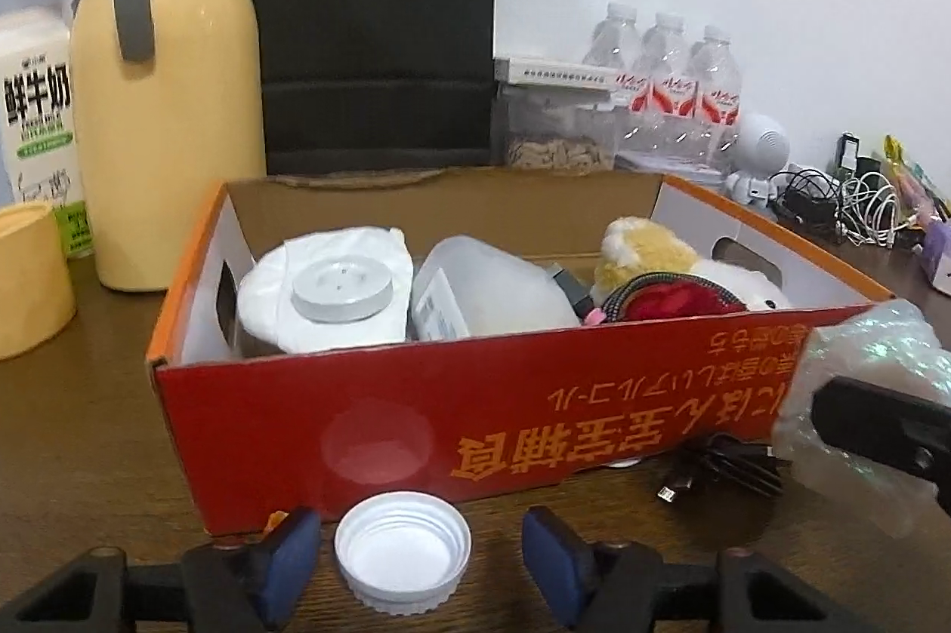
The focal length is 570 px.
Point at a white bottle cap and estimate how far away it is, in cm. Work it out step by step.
Position in the image: (402, 551)
Edge pixels: (335, 553), (470, 553)
Span in the image = 470 - 335 = 135 px
Real span ≈ 4.0 cm
Distance from the camera = focal length × real span / span in the image = 570 × 4.0 / 135 = 16.9 cm
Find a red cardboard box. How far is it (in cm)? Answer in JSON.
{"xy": [501, 411], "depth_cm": 17.4}
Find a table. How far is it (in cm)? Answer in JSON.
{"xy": [10, 479], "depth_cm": 19.8}
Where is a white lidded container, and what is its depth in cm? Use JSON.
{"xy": [335, 298], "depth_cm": 21.1}
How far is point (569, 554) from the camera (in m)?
0.108
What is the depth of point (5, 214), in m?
0.305
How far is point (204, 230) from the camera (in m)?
0.238
